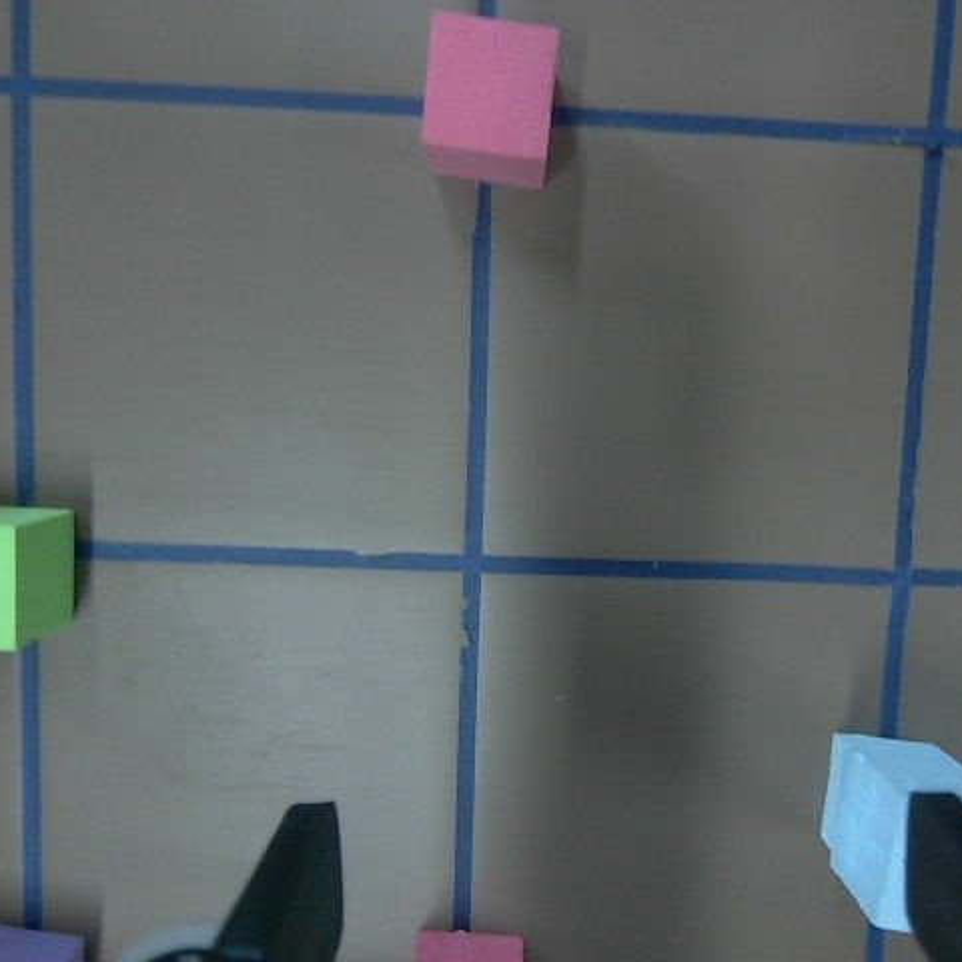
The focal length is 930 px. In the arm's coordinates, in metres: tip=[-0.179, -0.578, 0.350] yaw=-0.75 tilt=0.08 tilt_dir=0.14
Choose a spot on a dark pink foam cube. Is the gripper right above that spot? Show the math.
Dark pink foam cube: at (492, 69)
Going straight down, the gripper lands at: (539, 558)
Gap right in the image ≈ -0.021 m
Gap up in the image ≈ 0.237 m
Image right, in the arm's axes = (cos(yaw), sin(yaw)) = (cos(-0.75), sin(-0.75)) = (0.732, -0.682)
Image up, in the arm's axes = (-sin(yaw), cos(yaw)) = (0.682, 0.732)
Move = gap right × image right + gap up × image up = -0.021 × (0.732, -0.682) + 0.237 × (0.682, 0.732) = (0.146, 0.188) m
Goal = tip + move = (-0.179, -0.578) + (0.146, 0.188) = (-0.033, -0.390) m
Distance to move = √(0.146² + 0.188²) = 0.238 m
Lined up (within 0.02 m)? 0.238 ≥ 0.02, so no
